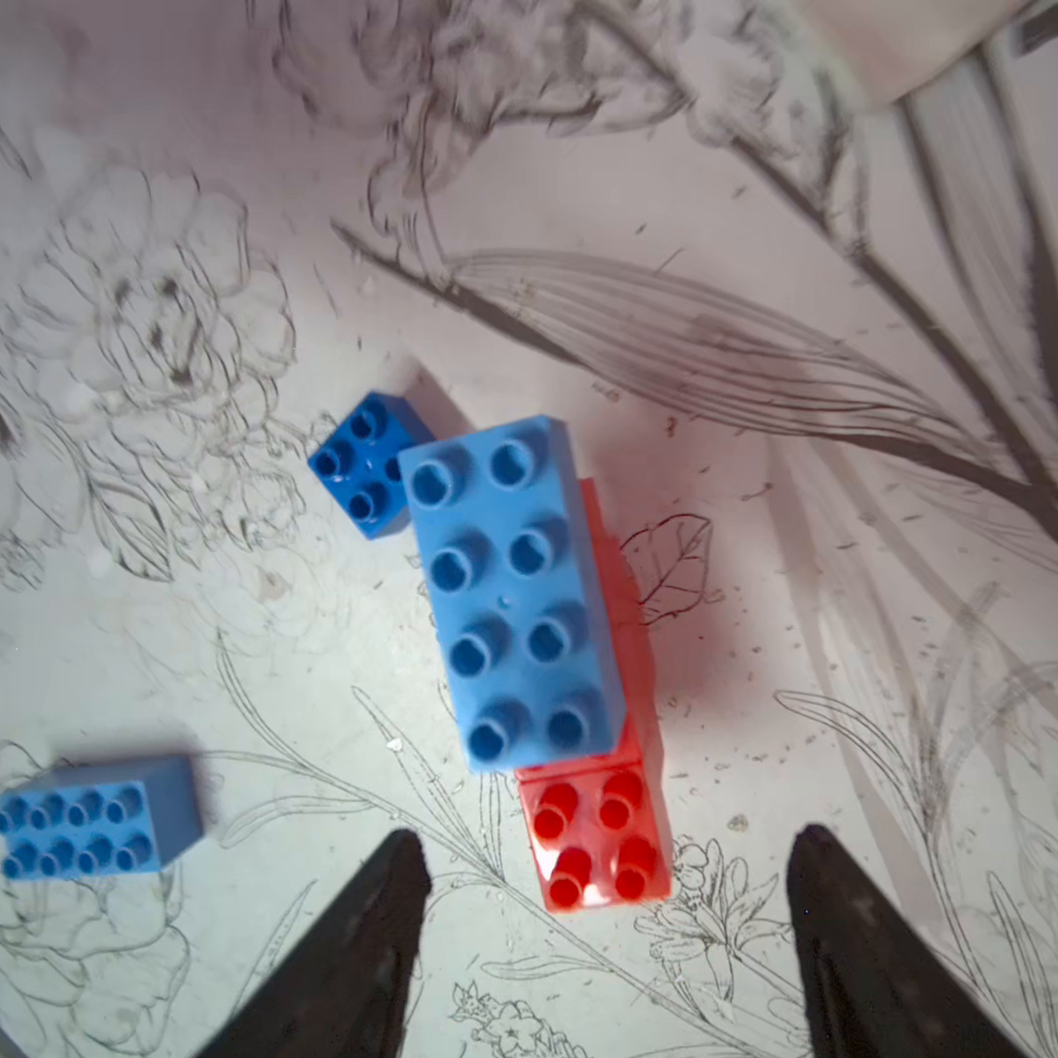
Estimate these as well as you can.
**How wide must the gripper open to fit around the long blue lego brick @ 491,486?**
34 mm

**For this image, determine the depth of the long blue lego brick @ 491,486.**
117 mm

